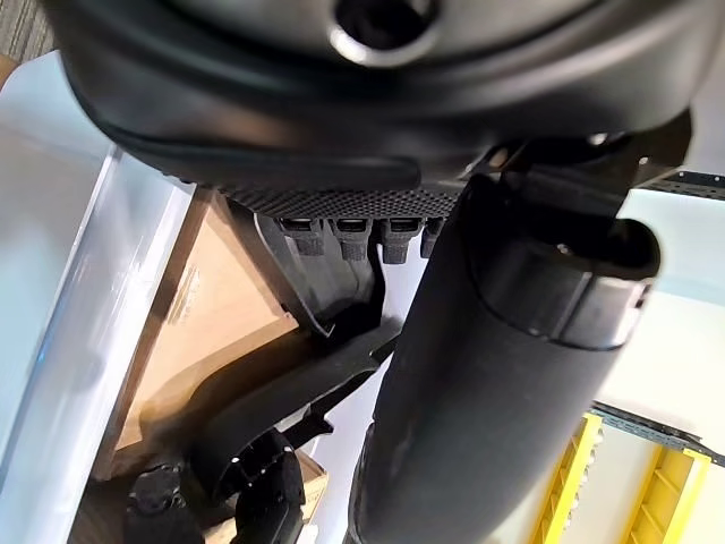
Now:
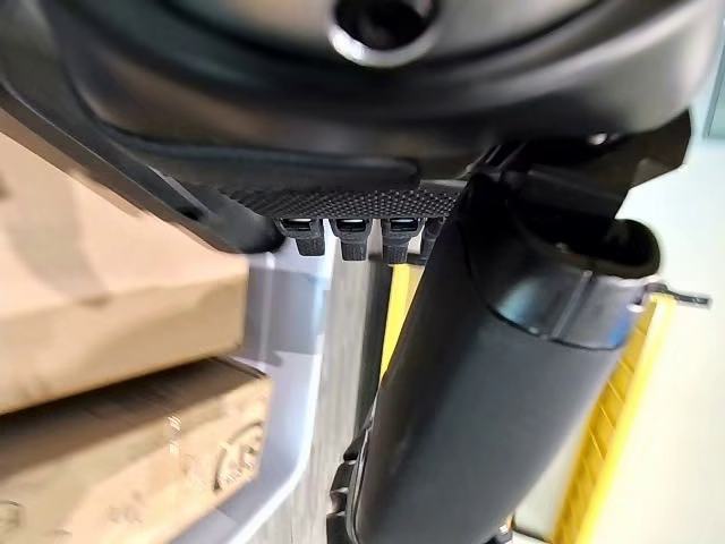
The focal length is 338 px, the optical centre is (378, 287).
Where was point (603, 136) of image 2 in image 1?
on the gripper
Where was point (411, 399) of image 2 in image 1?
on the gripper
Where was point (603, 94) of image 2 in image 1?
on the gripper
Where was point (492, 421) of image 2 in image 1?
on the gripper
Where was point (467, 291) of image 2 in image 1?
on the gripper
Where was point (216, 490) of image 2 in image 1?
out of view
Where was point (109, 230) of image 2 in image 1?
[249, 322]
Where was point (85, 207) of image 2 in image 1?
[241, 303]
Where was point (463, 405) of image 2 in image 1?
on the gripper
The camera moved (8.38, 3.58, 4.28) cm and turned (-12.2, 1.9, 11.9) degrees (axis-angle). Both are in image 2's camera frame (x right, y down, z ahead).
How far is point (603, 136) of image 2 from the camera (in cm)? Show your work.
Same point in image 1: it moves with the camera, so can't triangulate
Estimated depth ≈ 5.4 cm
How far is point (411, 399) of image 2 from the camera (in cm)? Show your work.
Same point in image 1: it moves with the camera, so can't triangulate
Estimated depth ≈ 7.7 cm
